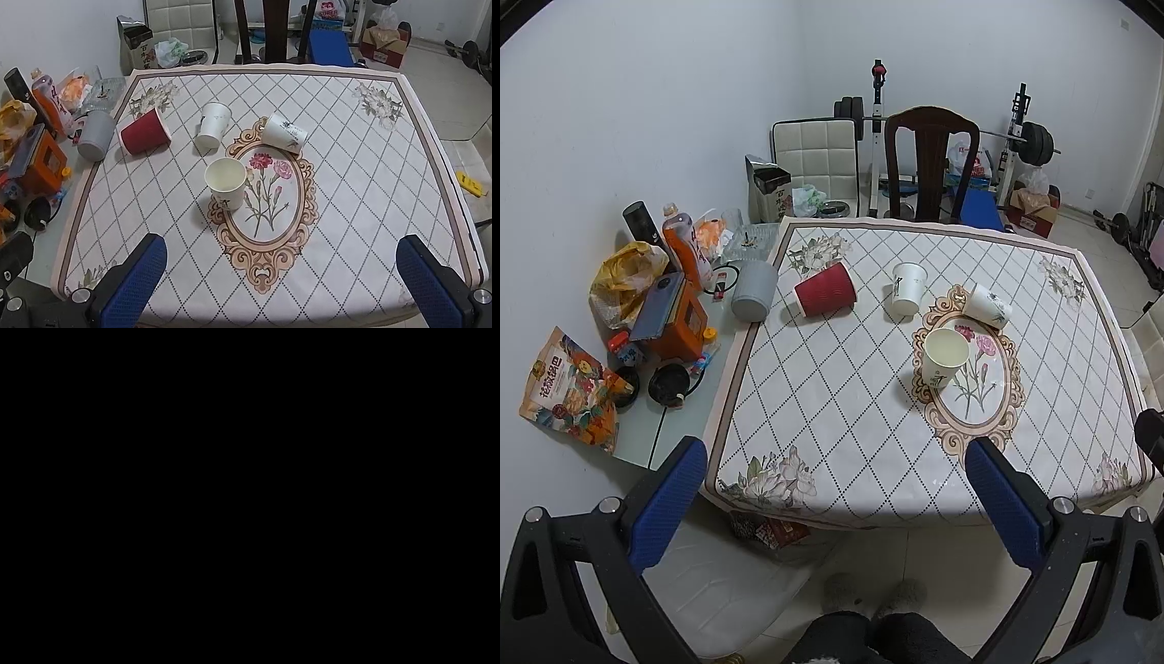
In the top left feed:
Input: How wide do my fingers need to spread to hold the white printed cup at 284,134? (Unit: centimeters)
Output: 6.5
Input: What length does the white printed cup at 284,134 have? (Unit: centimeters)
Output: 9.3
